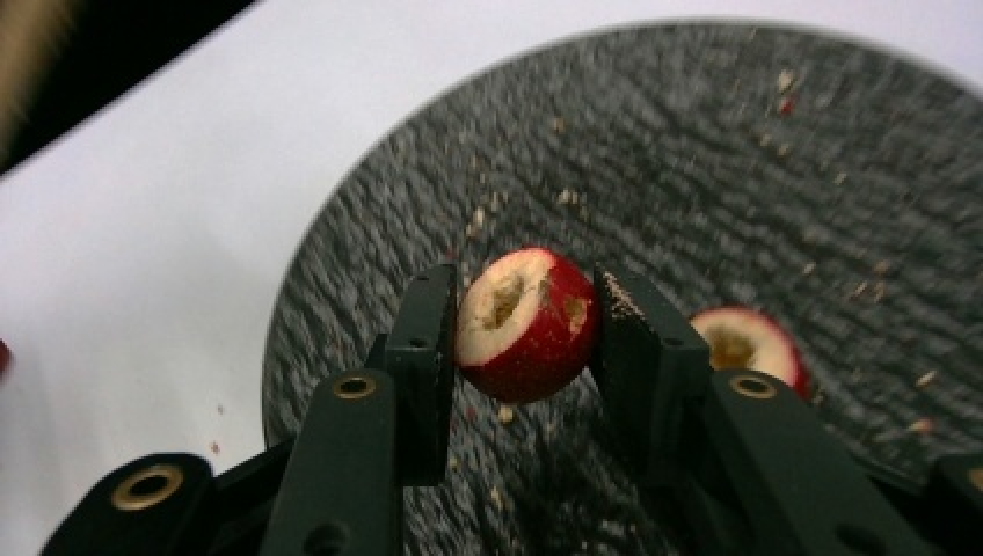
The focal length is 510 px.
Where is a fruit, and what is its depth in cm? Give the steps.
Pixel: (529, 309)
Edges: (471, 383), (581, 273)
Apparent size = sqrt((581 - 471)^2 + (383 - 273)^2) = 156 px
Actual size: about 2.8 cm
Depth = focal length * actual size / apparent size = 510 * 2.8 / 156 = 9.2 cm
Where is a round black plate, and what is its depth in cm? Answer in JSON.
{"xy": [738, 158], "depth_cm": 15.2}
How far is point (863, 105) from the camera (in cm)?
14.0
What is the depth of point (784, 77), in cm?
15.5
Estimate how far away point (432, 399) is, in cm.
7.2
